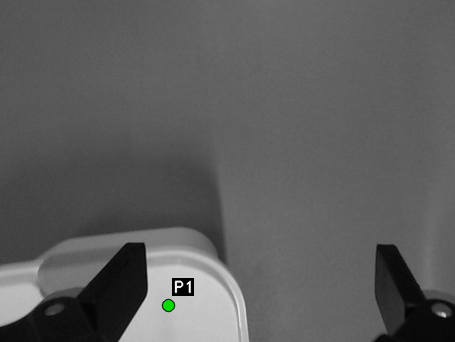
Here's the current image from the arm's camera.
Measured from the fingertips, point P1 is 185 millimeters away.
